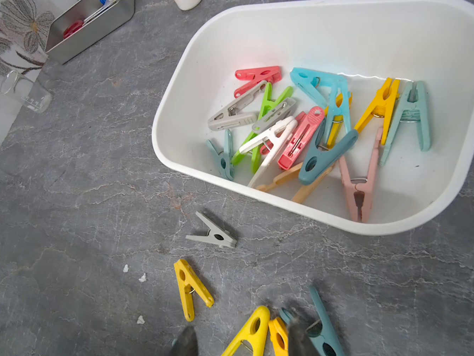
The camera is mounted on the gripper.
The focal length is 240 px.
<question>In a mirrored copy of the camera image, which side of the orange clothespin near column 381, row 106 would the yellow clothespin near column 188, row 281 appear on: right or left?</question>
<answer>right</answer>
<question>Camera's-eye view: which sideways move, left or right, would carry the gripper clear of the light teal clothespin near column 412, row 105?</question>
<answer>left</answer>
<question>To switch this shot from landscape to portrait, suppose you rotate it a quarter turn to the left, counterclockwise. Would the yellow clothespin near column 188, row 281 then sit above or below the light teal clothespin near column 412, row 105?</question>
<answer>below</answer>
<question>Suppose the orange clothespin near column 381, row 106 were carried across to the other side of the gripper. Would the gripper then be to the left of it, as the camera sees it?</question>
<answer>no</answer>
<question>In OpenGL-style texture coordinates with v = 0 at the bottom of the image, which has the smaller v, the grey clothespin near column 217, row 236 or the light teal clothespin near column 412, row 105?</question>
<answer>the grey clothespin</answer>
